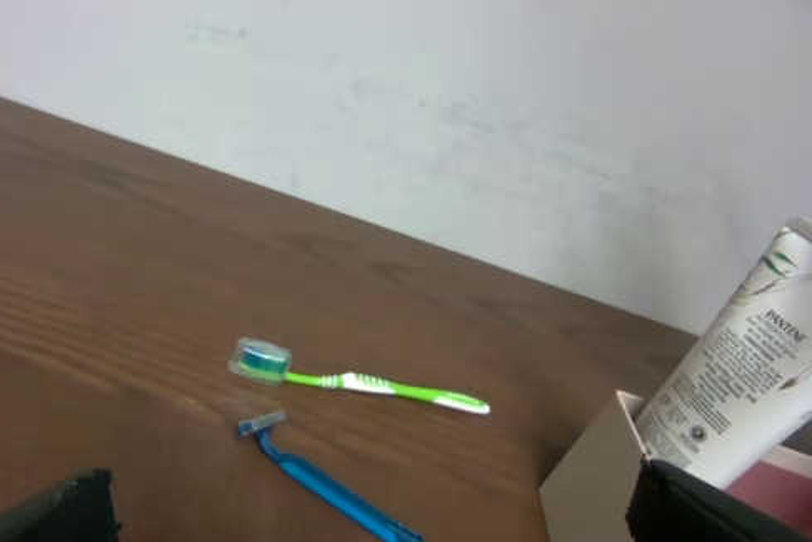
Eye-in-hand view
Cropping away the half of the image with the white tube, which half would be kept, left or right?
left

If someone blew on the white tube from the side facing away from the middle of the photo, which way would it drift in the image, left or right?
left

